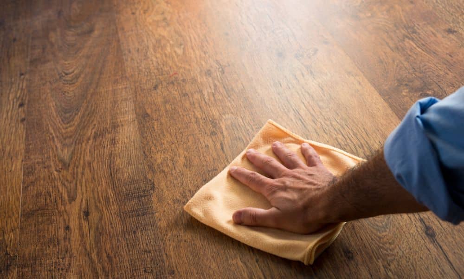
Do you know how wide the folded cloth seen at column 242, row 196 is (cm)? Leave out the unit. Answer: 18.6
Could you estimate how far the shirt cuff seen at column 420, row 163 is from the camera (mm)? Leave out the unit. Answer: 761
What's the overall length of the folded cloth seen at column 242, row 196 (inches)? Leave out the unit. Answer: 10.9
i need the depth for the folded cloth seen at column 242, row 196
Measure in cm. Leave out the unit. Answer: 105.2
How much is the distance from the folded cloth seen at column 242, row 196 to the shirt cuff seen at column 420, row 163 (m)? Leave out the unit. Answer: 0.358
